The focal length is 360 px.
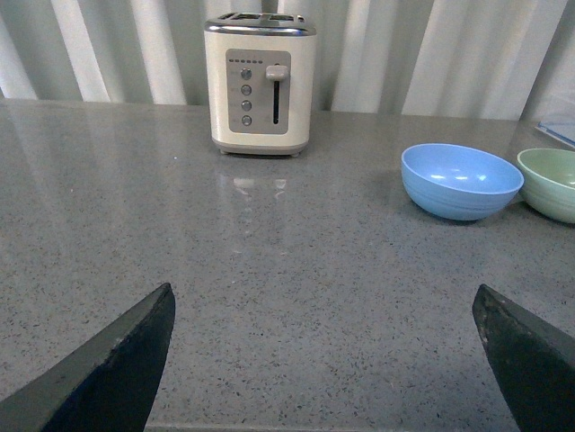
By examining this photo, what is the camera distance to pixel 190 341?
0.858ft

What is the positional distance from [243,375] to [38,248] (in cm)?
25.3

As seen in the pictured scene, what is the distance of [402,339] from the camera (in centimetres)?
27.0

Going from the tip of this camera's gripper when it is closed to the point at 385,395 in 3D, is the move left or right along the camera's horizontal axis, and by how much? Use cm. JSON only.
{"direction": "right", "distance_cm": 5.5}

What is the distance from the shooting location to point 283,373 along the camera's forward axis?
24.2cm

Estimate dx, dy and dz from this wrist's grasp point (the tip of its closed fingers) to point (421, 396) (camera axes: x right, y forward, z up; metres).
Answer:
(0.078, 0.129, -0.092)

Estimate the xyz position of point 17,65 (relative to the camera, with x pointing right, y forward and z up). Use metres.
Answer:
(-0.554, 0.730, 0.320)

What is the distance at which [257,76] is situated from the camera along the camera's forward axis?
18.45 inches

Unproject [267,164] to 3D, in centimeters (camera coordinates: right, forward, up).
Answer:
(-3.0, 53.7, 8.5)

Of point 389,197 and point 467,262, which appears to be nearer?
point 467,262

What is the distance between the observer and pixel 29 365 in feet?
0.79

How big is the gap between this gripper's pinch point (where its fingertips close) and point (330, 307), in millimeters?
203

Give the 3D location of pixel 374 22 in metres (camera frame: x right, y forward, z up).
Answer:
(0.166, 0.681, 0.381)

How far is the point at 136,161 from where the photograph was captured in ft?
1.75

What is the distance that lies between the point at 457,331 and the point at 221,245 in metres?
0.23

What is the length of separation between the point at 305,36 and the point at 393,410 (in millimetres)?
419

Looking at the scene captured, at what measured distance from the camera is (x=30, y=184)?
46.4cm

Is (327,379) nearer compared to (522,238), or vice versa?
(327,379)

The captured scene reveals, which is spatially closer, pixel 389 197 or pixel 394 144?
pixel 389 197

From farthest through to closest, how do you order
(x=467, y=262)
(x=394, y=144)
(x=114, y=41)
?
(x=114, y=41), (x=394, y=144), (x=467, y=262)

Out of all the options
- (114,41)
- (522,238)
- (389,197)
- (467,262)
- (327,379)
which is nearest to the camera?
(327,379)

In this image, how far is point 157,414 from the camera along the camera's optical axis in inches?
8.49

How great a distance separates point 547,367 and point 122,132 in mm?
690

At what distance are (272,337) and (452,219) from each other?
255 millimetres

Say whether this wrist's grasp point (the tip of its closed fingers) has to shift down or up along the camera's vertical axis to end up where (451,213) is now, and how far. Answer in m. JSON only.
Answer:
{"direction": "up", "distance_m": 0.030}

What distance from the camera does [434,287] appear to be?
1.051ft

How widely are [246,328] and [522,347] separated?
217 millimetres
